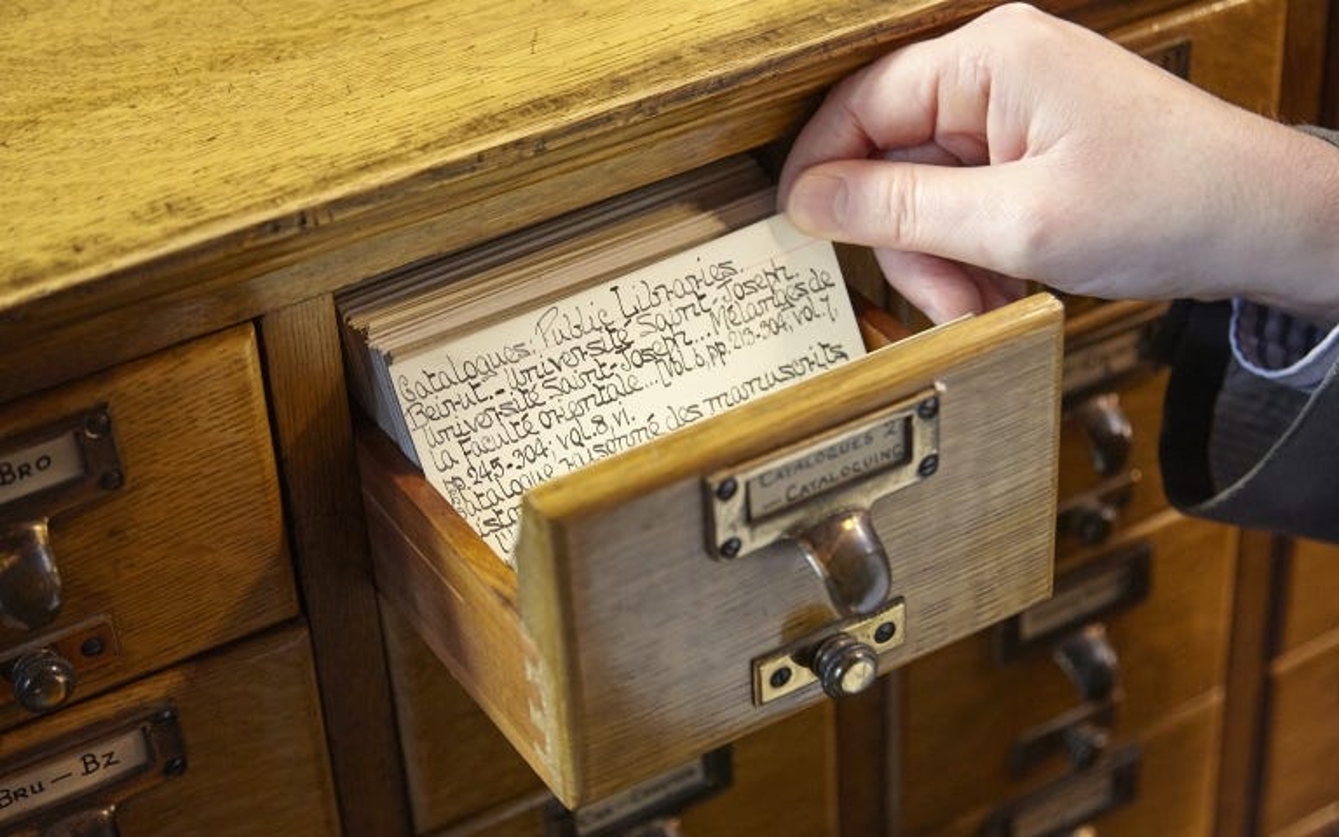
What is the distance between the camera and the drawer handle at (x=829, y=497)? Approximately 29.6 inches
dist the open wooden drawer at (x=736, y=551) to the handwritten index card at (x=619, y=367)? Approximately 3.4 inches
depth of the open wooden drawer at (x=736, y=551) Approximately 29.3 inches
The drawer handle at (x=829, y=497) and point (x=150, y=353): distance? Approximately 6.8 inches
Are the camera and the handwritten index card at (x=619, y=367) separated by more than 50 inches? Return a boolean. False
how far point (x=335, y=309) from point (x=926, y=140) Approximately 7.1 inches
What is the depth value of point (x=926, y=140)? Approximately 33.7 inches
